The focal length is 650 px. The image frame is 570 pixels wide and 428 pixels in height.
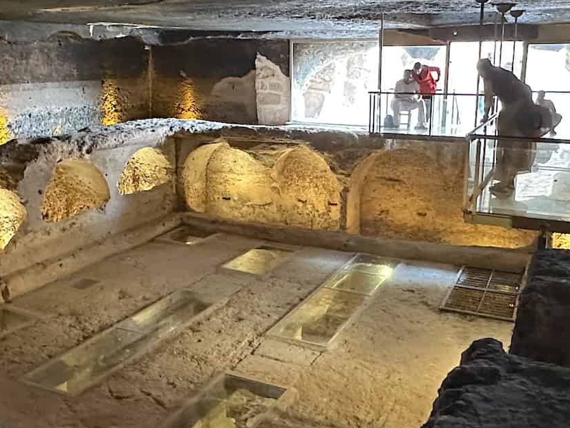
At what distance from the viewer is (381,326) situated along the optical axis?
30.5ft

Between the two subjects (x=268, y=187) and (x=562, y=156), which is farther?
(x=268, y=187)

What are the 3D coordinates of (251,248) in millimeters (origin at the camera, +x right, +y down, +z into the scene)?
(-688, 683, 12954)

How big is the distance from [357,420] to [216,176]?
31.9ft

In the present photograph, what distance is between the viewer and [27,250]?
10571 mm

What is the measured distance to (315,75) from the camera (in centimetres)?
1861

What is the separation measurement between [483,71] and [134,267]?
22.3 ft

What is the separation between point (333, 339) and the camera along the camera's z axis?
28.9 feet

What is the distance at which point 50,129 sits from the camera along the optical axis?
1319 centimetres

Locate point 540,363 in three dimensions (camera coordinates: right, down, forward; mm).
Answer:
(1041, 608, 2716)

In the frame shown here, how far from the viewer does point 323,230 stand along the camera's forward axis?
45.0 feet

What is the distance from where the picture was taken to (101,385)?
7496 millimetres

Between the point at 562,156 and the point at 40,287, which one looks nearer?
the point at 562,156

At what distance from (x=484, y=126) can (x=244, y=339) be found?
4.44 m

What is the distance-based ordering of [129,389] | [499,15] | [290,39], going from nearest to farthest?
[129,389]
[499,15]
[290,39]

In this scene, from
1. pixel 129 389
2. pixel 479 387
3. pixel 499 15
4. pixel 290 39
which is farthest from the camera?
pixel 290 39

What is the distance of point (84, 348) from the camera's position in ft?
27.9

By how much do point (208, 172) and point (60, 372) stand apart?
8496 millimetres

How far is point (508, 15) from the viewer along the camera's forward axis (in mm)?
10878

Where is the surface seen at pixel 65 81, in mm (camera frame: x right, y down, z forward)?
(-4643, -2791, 13393)

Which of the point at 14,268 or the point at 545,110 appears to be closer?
the point at 545,110

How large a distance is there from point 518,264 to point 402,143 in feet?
11.7

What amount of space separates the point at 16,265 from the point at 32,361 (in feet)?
9.35
